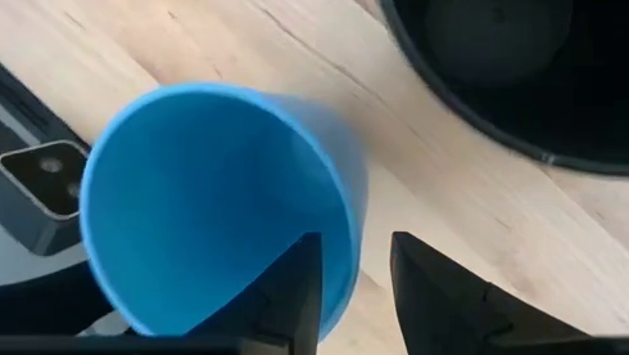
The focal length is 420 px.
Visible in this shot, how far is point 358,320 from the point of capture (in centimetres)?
21.2

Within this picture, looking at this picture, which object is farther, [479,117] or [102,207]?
[102,207]

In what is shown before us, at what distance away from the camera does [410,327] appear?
9.1 centimetres

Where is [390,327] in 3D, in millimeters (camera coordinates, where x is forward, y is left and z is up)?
(208, -38, -75)

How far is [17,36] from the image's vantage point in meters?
0.228

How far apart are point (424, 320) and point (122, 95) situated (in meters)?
0.197

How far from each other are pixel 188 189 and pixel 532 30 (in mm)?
149

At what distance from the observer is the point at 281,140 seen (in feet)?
0.638

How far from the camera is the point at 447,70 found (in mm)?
178

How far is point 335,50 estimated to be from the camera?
0.188 m

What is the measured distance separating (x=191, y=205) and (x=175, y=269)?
0.94 inches

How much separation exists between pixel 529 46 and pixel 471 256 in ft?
0.310

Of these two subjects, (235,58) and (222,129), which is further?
(235,58)

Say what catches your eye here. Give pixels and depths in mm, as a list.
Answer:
- black cylindrical cup (557, 46): 166 mm
- smooth round light-blue cup (217, 205): 163 mm

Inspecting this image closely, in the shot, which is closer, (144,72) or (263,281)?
(263,281)

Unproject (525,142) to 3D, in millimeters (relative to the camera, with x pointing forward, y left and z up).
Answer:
(59, -31, 5)

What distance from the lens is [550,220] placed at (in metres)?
0.181

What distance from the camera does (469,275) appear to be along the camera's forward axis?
79mm
